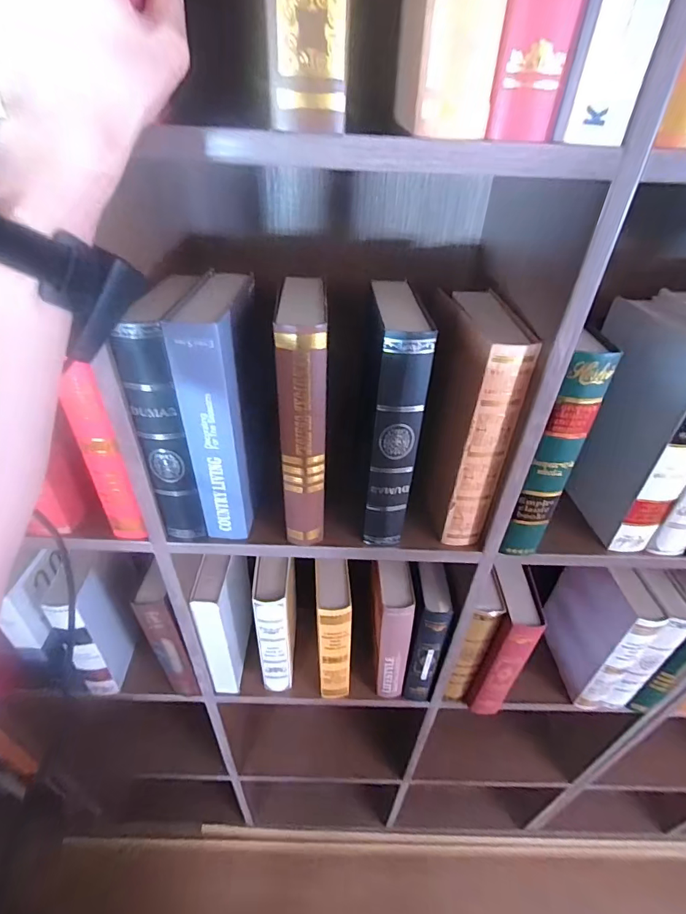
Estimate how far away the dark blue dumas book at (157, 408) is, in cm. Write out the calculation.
Edge pixels: (173, 275), (174, 541)
Real size ≈ 30.4 cm
Size in the image = √((174 - 173)² + (541 - 275)²) = 266 px
Focal length ≈ 430 px
Depth = focal length · real size / size in the image = 430 · 30.4 / 266 = 49.1 cm
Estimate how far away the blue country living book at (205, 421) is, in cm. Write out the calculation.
Edge pixels: (215, 272), (215, 540)
Real size ≈ 31.1 cm
Size in the image = 540 - 272 = 268 px
Depth = focal length · real size / size in the image = 430 · 31.1 / 268 = 49.9 cm
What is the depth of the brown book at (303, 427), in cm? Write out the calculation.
Edge pixels: (301, 277), (299, 545)
Real size ≈ 31.3 cm
Size in the image = √((301 - 299)² + (545 - 277)²) = 268 px
Depth = focal length · real size / size in the image = 430 · 31.3 / 268 = 50.2 cm
